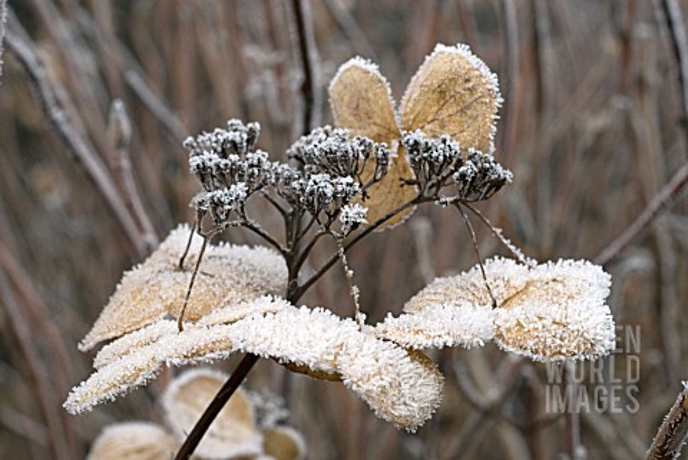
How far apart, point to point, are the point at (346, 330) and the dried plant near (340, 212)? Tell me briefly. About 2.0 centimeters.
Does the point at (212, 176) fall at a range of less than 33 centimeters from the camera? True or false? true
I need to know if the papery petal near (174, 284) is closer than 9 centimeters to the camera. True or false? false
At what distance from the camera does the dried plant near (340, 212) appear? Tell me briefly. Around 18.7 centimeters.
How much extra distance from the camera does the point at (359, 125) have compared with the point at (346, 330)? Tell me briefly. By about 3.2 centimeters.
